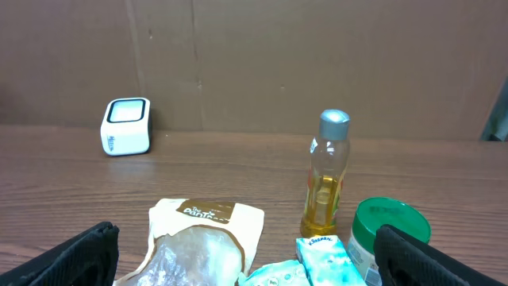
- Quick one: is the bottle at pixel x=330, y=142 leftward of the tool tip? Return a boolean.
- false
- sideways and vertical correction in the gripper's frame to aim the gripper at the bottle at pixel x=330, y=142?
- 8 cm right; 4 cm down
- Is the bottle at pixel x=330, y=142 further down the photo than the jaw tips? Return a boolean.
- false
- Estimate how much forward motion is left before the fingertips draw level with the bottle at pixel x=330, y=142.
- about 18 cm
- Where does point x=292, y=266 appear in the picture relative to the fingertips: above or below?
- below
